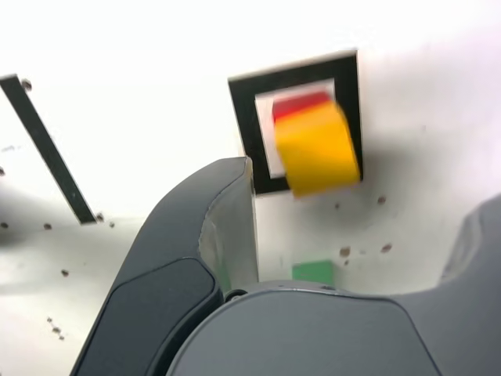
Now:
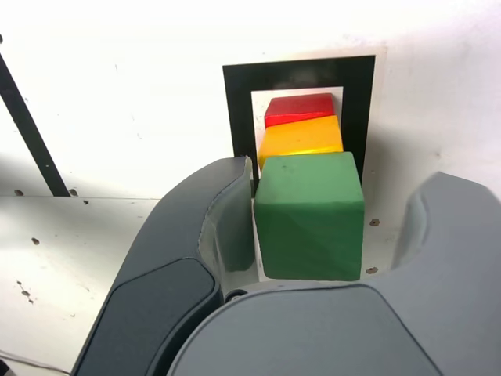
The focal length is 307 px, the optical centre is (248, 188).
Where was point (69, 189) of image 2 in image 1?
[95, 216]
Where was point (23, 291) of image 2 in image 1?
[53, 329]
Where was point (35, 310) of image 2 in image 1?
[65, 347]
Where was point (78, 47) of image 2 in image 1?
[99, 82]
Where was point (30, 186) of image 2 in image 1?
[57, 218]
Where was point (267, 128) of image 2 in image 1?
[275, 123]
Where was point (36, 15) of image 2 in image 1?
[61, 61]
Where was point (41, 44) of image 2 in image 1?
[66, 85]
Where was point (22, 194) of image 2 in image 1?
[50, 227]
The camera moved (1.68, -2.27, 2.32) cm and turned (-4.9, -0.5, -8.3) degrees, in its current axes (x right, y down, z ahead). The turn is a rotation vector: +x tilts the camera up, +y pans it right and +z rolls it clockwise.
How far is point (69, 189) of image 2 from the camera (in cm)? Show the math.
Same point in image 1: (95, 216)
Lens distortion: small
Corrected for the turn = (95, 216) rotated by (4.9, 0.5, 8.3) degrees = (98, 168)
Disparity in x = 98 - 69 = 29 px
Pixels from centre = 98 - 248 = -150 px
Depth = (focal length · move right - pixels from centre · move ahead) / disparity = (307 · 1.68 - (-150) · 2.32) / 29 = (515.76 - (-348)) / 29 = 863.76 / 29 = 29.8 cm
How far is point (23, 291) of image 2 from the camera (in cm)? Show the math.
Same point in image 1: (53, 329)
Lens distortion: small
Corrected for the turn = (53, 329) rotated by (4.9, 0.5, 8.3) degrees = (47, 270)
Disparity in x = 47 - 23 = 24 px
Pixels from centre = 47 - 248 = -201 px
Depth = (focal length · move right - pixels from centre · move ahead) / disparity = (307 · 1.68 - (-201) · 2.32) / 24 = (515.76 - (-466.32)) / 24 = 982.08 / 24 = 40.9 cm
